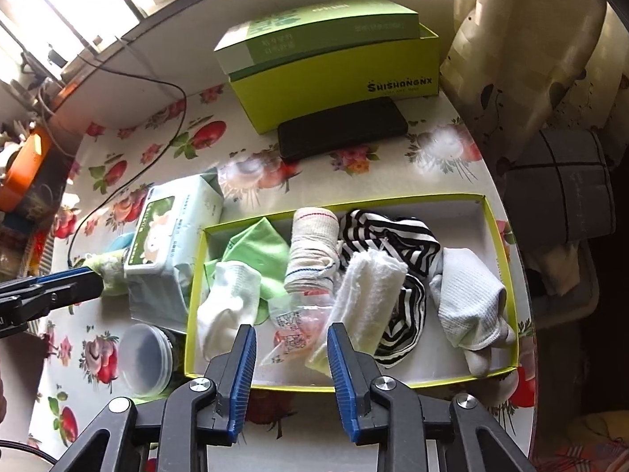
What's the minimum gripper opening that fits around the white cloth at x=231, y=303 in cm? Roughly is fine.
4 cm.
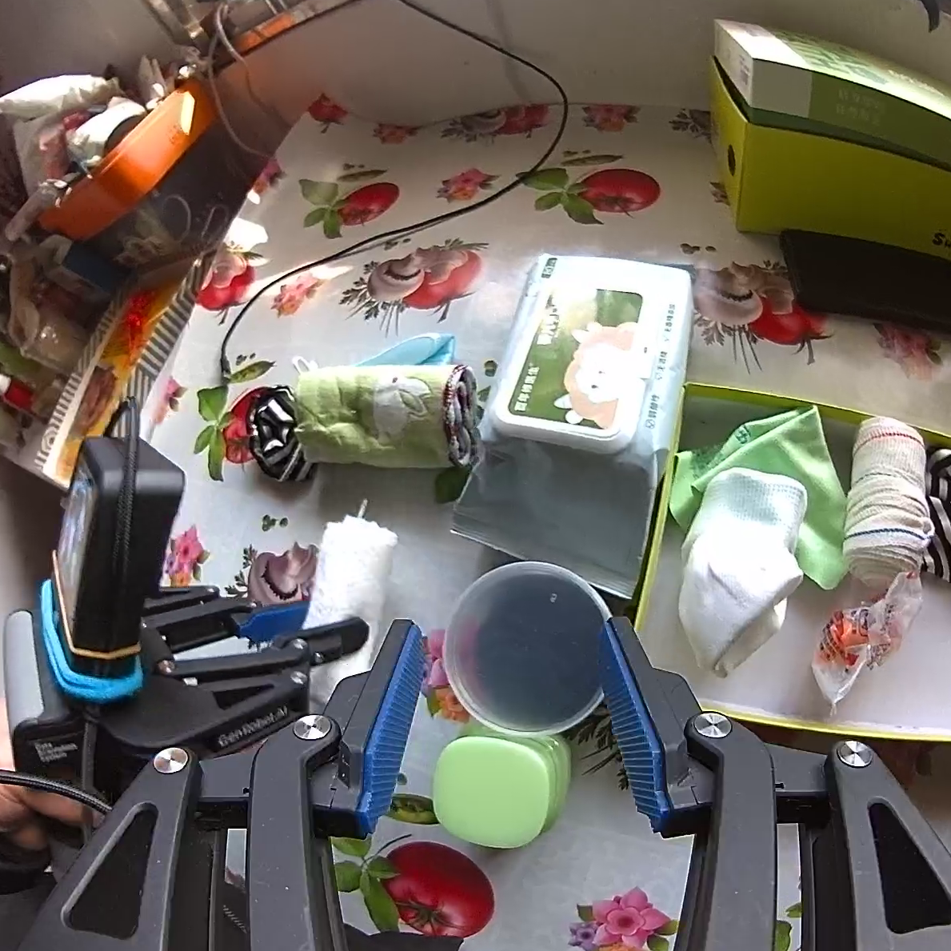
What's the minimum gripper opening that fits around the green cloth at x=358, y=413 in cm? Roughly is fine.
6 cm.
